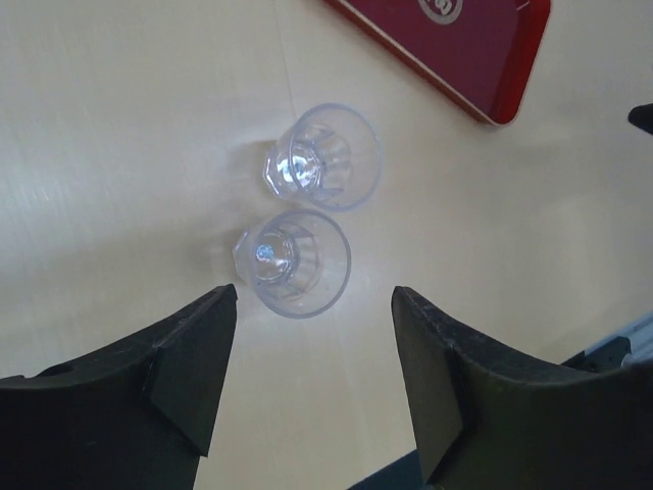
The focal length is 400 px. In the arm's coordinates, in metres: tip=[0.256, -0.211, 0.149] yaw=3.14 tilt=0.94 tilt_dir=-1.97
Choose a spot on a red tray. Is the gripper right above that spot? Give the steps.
Red tray: pixel (474, 48)
Going straight down, the gripper lands at: (222, 265)
Offset right in the image: about 0.239 m
Offset up in the image: about 0.195 m
Image right, in the arm's axes = (cos(yaw), sin(yaw)) = (cos(3.14), sin(3.14)) = (-1.000, 0.002)
Image up, in the arm's axes = (-sin(yaw), cos(yaw)) = (-0.002, -1.000)
Move = offset right * image right + offset up * image up = 0.239 * (-1.000, 0.002) + 0.195 * (-0.002, -1.000) = (-0.239, -0.195) m
Goal = tip + move = (0.256, -0.211) + (-0.239, -0.195) = (0.017, -0.406) m
Length of the move = sqrt((-0.239)^2 + (-0.195)^2) = 0.308 m
Lined up (within 0.02 m)? 0.308 >= 0.02, so no
